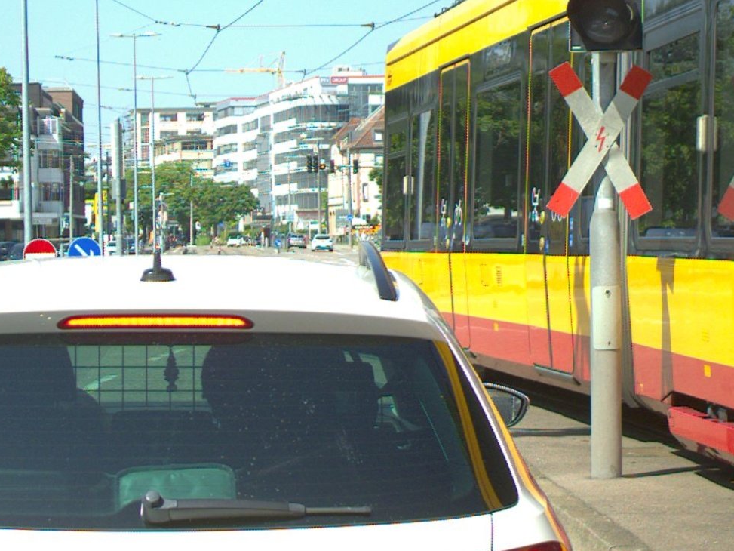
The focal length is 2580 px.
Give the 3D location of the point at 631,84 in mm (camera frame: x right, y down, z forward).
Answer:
(1391, -1000, 13678)

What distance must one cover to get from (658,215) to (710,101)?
0.66m

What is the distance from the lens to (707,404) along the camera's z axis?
14.2 metres

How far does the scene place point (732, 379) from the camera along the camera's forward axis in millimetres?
12942

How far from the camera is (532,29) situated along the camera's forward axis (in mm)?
19282

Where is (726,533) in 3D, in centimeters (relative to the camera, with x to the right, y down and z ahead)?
(158, 112, 1145)

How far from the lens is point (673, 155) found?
46.7 ft

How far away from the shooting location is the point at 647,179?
13.6m

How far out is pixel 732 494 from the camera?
13.1m

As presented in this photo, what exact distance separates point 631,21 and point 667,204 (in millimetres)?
977

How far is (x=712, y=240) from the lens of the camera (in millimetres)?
13428

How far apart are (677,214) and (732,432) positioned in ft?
4.25

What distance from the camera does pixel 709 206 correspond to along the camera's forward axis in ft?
45.7

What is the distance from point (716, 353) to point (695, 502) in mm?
896

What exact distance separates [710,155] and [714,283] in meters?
0.99

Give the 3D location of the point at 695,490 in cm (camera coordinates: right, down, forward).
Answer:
(168, 109, 1330)

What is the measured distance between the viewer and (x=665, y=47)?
13358 millimetres

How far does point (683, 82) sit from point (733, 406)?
1.72m
